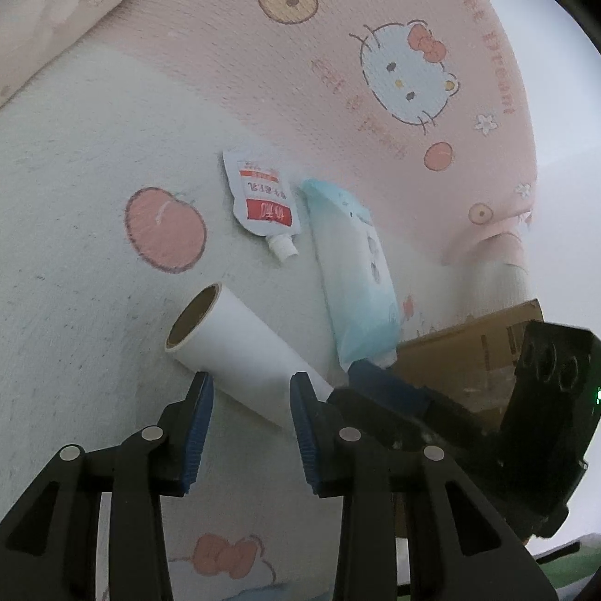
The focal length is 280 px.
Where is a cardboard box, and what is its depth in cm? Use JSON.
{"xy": [469, 362], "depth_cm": 23.1}
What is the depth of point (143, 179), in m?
0.158
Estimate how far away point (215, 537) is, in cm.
12.4
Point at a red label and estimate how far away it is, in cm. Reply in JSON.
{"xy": [258, 209], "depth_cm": 21.2}
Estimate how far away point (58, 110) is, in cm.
11.9
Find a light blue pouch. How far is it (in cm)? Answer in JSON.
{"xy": [358, 289], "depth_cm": 23.3}
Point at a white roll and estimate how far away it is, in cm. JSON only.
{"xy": [217, 336], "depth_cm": 12.1}
